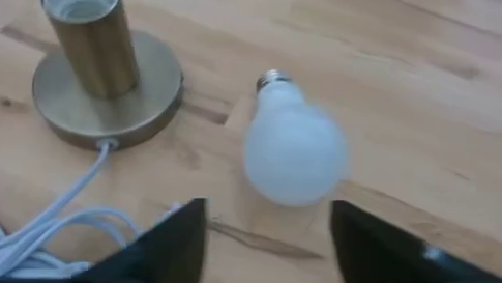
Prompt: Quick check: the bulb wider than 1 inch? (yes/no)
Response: yes

